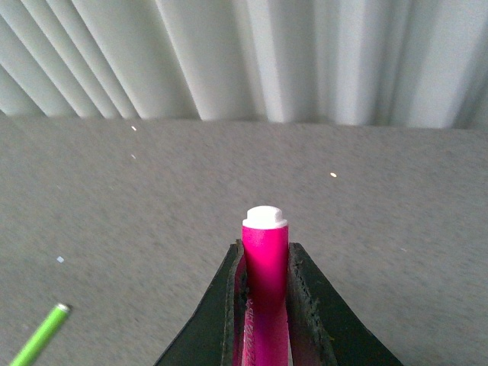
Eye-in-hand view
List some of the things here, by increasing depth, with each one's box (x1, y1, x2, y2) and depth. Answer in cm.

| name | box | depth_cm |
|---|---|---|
| green marker | [10, 303, 71, 366] | 33.7 |
| white curtain | [0, 0, 488, 130] | 38.6 |

